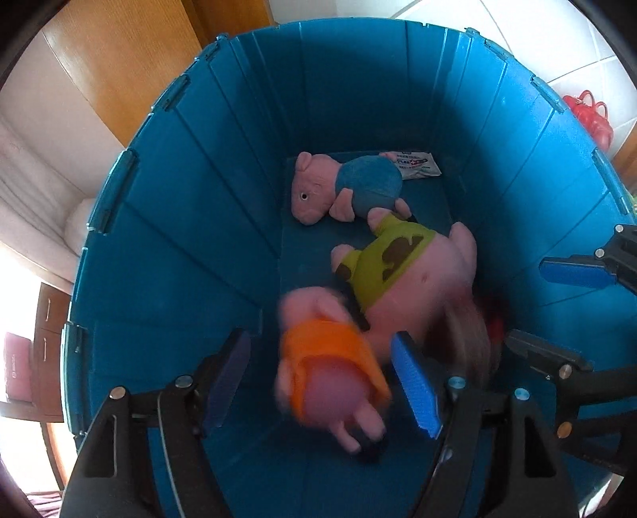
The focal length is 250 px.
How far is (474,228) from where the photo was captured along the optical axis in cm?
33.3

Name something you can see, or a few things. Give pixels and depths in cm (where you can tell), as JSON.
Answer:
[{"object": "red bag", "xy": [589, 116]}, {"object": "white packet", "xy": [418, 163], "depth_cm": 43.3}, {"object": "deep blue bin", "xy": [167, 207], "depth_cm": 15.8}, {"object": "blue-shirted pig", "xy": [342, 187], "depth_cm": 36.8}, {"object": "green-shirted pig", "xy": [398, 271], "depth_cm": 26.0}, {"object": "orange-dressed pig", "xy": [327, 366]}]

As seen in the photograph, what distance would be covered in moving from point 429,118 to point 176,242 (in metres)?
0.484

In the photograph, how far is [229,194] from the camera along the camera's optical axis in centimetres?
25.2

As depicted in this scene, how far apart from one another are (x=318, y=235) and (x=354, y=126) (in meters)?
0.232

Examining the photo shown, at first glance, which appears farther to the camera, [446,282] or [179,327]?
[446,282]

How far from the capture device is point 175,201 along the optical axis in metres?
0.167

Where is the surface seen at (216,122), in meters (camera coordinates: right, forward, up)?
(-0.112, 0.220, 0.163)

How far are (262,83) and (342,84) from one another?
0.137 m

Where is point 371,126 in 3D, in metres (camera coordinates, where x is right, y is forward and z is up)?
(0.104, 0.415, 0.282)

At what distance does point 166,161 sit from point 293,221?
28.5 cm

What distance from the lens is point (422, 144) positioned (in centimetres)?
44.1

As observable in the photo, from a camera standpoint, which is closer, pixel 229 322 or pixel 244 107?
pixel 229 322

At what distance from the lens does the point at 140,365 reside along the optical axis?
0.384ft

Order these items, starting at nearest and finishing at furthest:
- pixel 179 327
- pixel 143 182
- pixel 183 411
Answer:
pixel 183 411, pixel 143 182, pixel 179 327

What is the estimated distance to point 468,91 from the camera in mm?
256

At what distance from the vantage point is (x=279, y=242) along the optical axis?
40.7 cm

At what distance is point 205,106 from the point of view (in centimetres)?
19.7
